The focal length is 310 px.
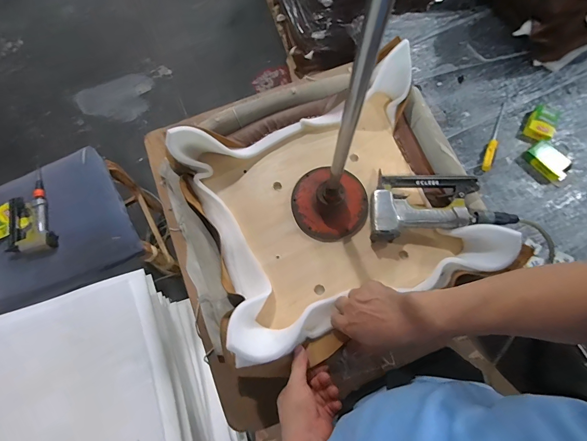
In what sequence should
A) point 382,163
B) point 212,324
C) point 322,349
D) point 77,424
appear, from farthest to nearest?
1. point 77,424
2. point 382,163
3. point 212,324
4. point 322,349

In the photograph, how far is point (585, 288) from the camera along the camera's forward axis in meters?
0.33

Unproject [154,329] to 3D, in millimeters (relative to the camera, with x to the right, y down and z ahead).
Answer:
(-366, 287, 821)

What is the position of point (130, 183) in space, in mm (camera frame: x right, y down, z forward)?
(-728, -163, 1391)

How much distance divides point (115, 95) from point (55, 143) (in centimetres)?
48.1

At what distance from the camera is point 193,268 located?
62.1cm

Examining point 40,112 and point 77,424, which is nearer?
point 77,424

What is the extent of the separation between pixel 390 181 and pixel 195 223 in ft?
1.24

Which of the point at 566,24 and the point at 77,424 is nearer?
the point at 77,424

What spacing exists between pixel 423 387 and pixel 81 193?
1.13 metres

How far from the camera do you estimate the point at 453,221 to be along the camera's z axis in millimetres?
555

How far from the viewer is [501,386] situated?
1.10 meters

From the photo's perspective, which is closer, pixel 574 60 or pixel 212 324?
pixel 212 324

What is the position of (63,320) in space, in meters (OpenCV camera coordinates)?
(-0.579, 0.251, 0.783)

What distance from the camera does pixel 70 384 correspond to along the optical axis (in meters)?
0.75

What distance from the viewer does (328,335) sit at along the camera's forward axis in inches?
20.19

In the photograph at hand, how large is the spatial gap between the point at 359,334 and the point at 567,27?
1.30 meters

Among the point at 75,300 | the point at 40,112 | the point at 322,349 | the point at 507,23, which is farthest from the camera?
the point at 40,112

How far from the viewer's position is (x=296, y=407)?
418 mm

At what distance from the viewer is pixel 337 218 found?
588 millimetres

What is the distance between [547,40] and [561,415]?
52.09 inches

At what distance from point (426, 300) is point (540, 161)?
0.93 metres

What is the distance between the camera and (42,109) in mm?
2077
